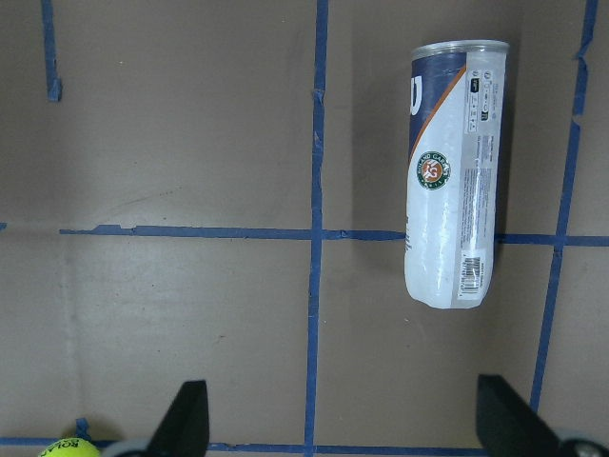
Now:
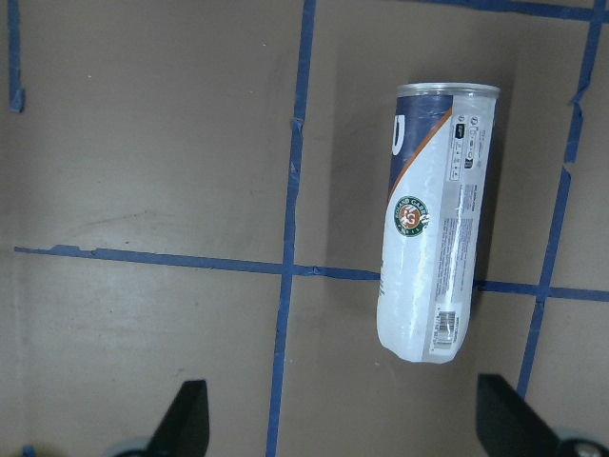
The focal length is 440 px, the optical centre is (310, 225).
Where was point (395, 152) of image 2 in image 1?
[414, 112]
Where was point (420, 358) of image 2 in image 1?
[449, 305]
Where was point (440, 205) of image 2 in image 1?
[460, 156]
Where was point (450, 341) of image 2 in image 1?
[477, 286]
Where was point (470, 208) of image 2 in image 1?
[488, 159]
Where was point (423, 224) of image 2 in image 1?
[445, 176]
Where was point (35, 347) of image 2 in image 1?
[83, 324]
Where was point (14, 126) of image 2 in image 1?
[54, 114]
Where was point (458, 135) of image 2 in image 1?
[473, 89]
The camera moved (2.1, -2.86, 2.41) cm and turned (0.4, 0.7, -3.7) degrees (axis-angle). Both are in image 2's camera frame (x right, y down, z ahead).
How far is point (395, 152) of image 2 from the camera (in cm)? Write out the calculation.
In image 1: (414, 112)
Lens distortion: small
Without the rotation = (414, 112) rotated by (-0.4, -0.7, 3.7) degrees = (415, 122)
Shift in y = 122 - 152 = -30 px
Pixels from centre = 122 - 225 = -103 px
Depth = (focal length · move down - pixels from centre · move ahead) / shift = (440 · (-2.86) - (-103) · 2.41) / (-30) = (-1258.4 - (-248.23)) / (-30) = -1010.17 / (-30) = 33.7 cm
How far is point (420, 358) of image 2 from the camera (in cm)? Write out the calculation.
In image 1: (449, 305)
Lens distortion: small
Without the rotation = (449, 305) rotated by (-0.4, -0.7, 3.7) degrees = (438, 316)
Shift in y = 316 - 358 = -42 px
Pixels from centre = 316 - 225 = 91 px
Depth = (focal length · move down - pixels from centre · move ahead) / shift = (440 · (-2.86) - 91 · 2.41) / (-42) = (-1258.4 - 219.31) / (-42) = -1477.71 / (-42) = 35.2 cm
